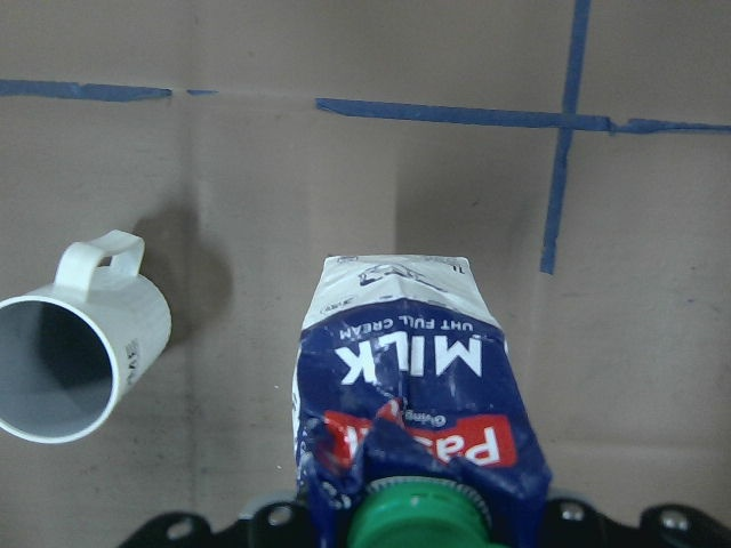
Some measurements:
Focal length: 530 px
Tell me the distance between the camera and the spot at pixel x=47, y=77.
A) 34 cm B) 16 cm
A)
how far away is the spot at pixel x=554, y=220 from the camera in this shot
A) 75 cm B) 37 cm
B)
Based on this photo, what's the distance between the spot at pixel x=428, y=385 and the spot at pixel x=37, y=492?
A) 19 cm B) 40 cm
B)
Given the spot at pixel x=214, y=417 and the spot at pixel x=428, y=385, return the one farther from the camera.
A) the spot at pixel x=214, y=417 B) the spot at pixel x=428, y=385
A)
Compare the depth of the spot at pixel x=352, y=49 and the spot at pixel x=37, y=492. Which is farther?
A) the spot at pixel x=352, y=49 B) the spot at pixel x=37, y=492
B)
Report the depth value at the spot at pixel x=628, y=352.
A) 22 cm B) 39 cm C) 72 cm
B)
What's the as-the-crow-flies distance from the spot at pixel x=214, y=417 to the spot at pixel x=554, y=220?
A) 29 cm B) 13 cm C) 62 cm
A)
